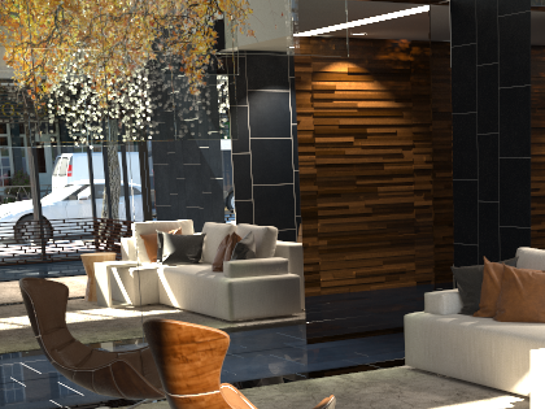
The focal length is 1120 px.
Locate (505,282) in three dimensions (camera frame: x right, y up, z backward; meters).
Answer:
(1.55, -0.51, -7.40)

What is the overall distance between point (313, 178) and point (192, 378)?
27.3 feet

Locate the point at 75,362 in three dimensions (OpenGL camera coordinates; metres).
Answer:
(-1.09, -0.88, -6.30)

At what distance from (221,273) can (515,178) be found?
8.24ft

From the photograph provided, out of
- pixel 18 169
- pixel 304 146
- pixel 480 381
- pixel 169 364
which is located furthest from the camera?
pixel 304 146

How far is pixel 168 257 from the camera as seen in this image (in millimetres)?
8743

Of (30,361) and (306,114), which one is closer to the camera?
(30,361)

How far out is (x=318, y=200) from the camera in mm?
12677

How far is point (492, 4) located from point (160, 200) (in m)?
3.14

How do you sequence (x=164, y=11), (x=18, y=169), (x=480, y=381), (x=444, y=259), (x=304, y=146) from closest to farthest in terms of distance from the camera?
(x=480, y=381) < (x=164, y=11) < (x=18, y=169) < (x=444, y=259) < (x=304, y=146)

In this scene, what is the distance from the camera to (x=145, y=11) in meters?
7.68

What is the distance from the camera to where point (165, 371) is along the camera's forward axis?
176 inches

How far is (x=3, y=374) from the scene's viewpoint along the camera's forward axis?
8188mm

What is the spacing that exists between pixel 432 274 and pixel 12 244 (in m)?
6.41

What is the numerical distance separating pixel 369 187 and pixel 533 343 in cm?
641

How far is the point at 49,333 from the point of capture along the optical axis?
20.8ft

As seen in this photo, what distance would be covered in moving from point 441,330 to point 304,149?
5.31 meters

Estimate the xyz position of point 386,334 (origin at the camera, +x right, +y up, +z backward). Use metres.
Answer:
(0.98, -1.12, -9.68)

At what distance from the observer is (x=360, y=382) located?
7.58m

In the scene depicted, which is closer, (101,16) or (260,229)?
(101,16)

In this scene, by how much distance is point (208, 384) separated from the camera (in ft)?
14.5

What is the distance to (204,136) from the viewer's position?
25.8 feet

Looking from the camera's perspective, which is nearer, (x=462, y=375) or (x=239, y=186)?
(x=462, y=375)
